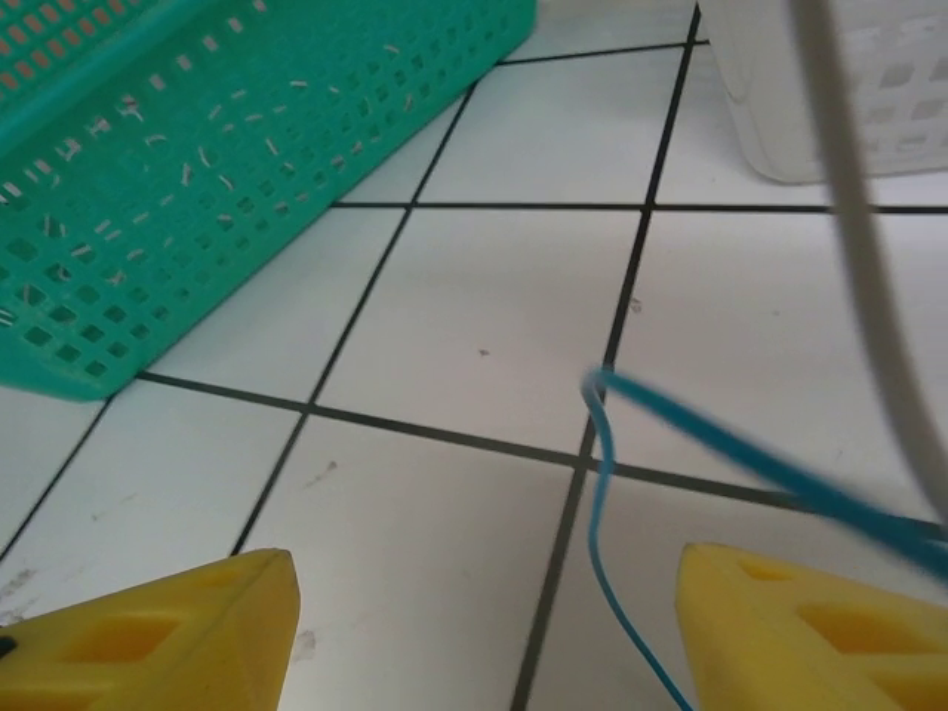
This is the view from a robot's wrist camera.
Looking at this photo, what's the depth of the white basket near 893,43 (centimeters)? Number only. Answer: 13.3
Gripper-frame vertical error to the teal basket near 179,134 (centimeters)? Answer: 5.4 up
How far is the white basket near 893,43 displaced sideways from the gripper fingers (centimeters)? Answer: 9.4 right
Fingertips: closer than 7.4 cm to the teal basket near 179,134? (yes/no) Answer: No
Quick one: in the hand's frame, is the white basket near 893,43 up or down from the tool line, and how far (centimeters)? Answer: 7.8 up
